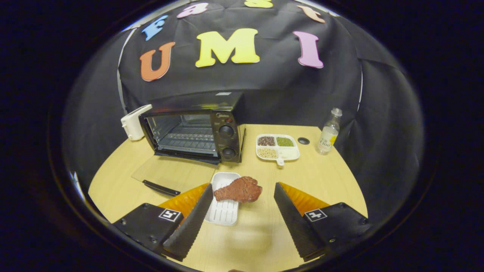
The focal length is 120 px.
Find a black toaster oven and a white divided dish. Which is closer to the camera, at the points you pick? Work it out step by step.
Black toaster oven: at (196, 126), depth ≈ 50.0 cm
White divided dish: at (289, 154), depth ≈ 39.7 cm
Compare the depths: 39.7 < 50.0
Closer: white divided dish
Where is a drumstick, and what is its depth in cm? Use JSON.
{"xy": [239, 189], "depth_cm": 22.2}
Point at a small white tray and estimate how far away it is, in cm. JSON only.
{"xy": [223, 211], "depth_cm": 21.6}
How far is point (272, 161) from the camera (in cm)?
39.0
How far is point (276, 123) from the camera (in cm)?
71.0
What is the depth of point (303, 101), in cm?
61.4
